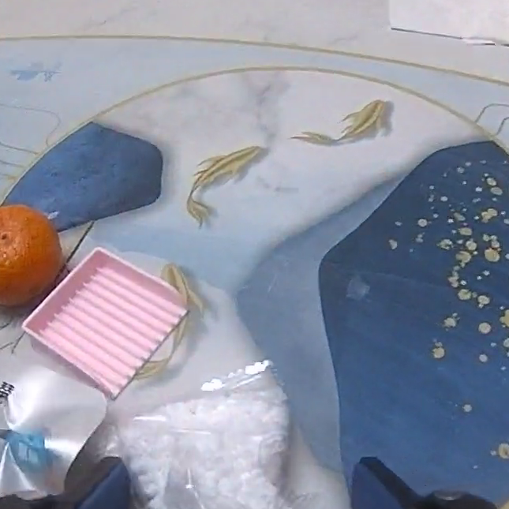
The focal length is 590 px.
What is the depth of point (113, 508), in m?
0.13
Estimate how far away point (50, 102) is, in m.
0.29
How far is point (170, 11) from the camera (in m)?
0.34
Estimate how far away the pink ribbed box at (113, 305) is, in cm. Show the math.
Actual span ≈ 4.2 cm
Opposite edges: (69, 362), (142, 270)
Span in pixels = √((142 − 69)² + (362 − 270)²) = 117 px
Depth = focal length × actual span / span in pixels = 590 × 4.2 / 117 = 21.2 cm
